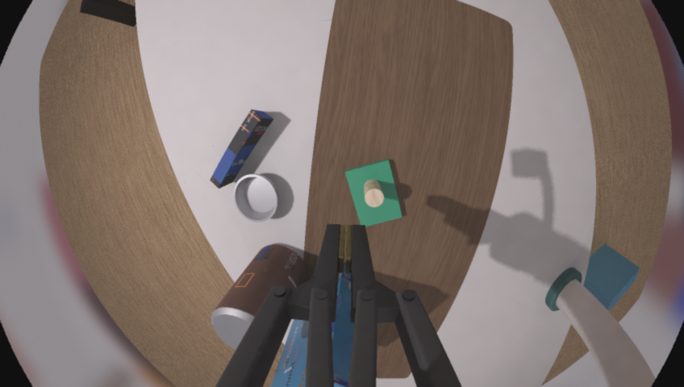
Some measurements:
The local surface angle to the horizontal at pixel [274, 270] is 90 deg.
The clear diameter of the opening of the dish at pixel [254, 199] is 1.9 inches.
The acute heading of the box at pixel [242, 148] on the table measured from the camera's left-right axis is 51 deg.
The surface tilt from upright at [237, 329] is 90 deg.
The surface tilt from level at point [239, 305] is 90 deg.
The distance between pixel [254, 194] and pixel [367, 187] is 5.1 inches.
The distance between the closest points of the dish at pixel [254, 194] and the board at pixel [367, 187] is 2.9 inches.
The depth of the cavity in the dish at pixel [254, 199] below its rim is 0.6 inches.
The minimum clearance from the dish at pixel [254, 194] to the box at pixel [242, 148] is 0.4 inches.
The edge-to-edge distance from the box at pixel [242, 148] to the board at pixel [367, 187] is 3.7 inches.
